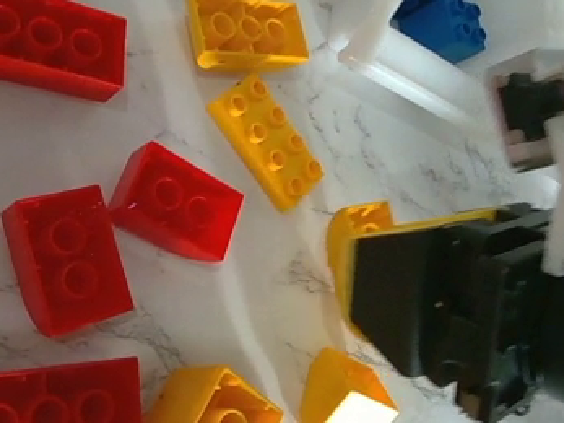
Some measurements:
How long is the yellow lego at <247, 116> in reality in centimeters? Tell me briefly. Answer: Maybe 6.1 centimetres.
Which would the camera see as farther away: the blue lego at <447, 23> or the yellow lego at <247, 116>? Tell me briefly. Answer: The blue lego, I'd say.
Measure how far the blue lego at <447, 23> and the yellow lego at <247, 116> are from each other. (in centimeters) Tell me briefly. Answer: It's about 15.3 centimetres.
